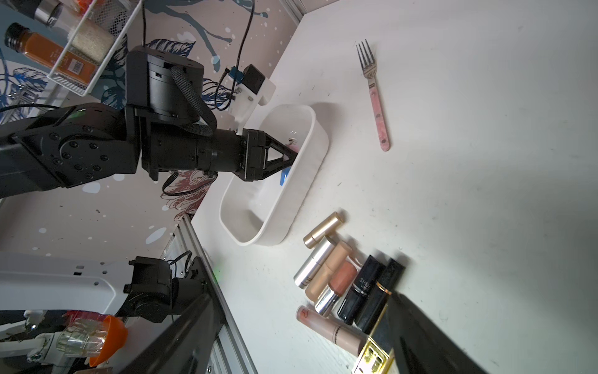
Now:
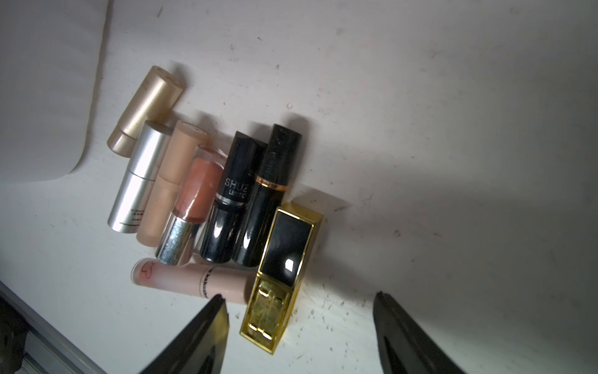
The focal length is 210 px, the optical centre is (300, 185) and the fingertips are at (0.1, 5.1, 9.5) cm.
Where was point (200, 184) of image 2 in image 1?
[345, 275]
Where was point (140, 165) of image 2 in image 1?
[317, 255]
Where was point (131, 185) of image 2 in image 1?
[310, 264]
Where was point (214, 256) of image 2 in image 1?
[344, 319]
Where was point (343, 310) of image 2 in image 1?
out of view
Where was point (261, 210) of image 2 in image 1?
[376, 302]
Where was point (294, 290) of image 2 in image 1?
[389, 358]
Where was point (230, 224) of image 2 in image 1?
[357, 303]
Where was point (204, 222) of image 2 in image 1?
[342, 297]
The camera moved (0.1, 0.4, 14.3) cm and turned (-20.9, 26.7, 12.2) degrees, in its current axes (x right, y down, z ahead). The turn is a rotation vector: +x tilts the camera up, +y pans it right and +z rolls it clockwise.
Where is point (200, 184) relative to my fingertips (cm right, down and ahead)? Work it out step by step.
Match in image 1: (345, 275)
Lens distortion: small
Without the rotation = (345, 275) rotated by (20.9, -26.7, -12.2) degrees = (254, 192)
Disparity in x = 254 - 200 = 54 px
Pixels from centre = 254 - 300 = -46 px
Depth = (focal length * move right - pixels from centre * move ahead) / disparity = (210 * 0.1 - (-46) * 14.3) / 54 = (21 - (-657.8)) / 54 = 678.8 / 54 = 12.6 cm
Right of the camera = (x - centre x) * depth / focal length = (200 - 300) * 12.6 / 210 = -6.0 cm
Down from the camera = (y - centre y) * depth / focal length = (184 - 185) * 12.6 / 210 = -0.1 cm
From the fingertips = (right, down, depth) - fingertips = (-6.0, -0.1, 12.6) - (0.1, 5.1, 9.5) = (-6.1, -5.2, 3.1) cm
If I closed now, would that point be between the fingertips? no
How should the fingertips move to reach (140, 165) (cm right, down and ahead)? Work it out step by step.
Match in image 1: (317, 255)
Lens distortion: small
Without the rotation = (317, 255) rotated by (20.9, -26.7, -12.2) degrees = (223, 183)
Disparity in x = 223 - 140 = 83 px
Pixels from centre = 223 - 300 = -77 px
Depth = (focal length * move right - pixels from centre * move ahead) / disparity = (210 * 0.1 - (-77) * 14.3) / 83 = (21 - (-1101.1)) / 83 = 1122.1 / 83 = 13.5 cm
Right of the camera = (x - centre x) * depth / focal length = (140 - 300) * 13.5 / 210 = -10.3 cm
Down from the camera = (y - centre y) * depth / focal length = (165 - 185) * 13.5 / 210 = -1.3 cm
From the fingertips = (right, down, depth) - fingertips = (-10.3, -1.3, 13.5) - (0.1, 5.1, 9.5) = (-10.4, -6.4, 4.0) cm
If I closed now, would that point be between the fingertips? no
